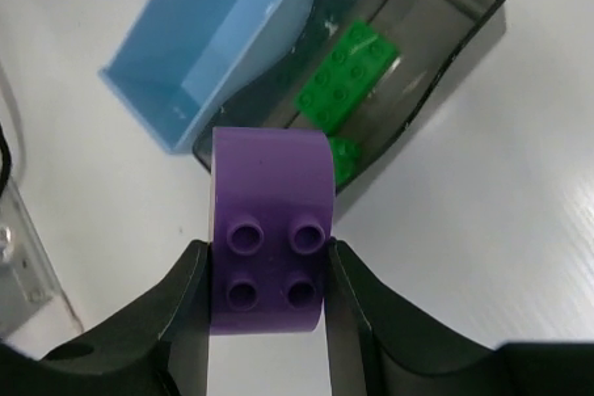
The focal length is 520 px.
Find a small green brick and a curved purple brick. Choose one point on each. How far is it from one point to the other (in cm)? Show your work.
Small green brick: pixel (344, 78), depth ≈ 30.0 cm
Curved purple brick: pixel (272, 175), depth ≈ 13.4 cm
Offset in the image plane ≈ 6.9 cm
Depth offset = 30.0 - 13.4 = 16.6 cm
Straight-line distance = sqrt(offset in the image plane^2 + depth offset^2) = sqrt(6.9^2 + 16.6^2) = 18.0 cm
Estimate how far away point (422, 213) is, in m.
0.292
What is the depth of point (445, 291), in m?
0.286
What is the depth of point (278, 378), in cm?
33.4
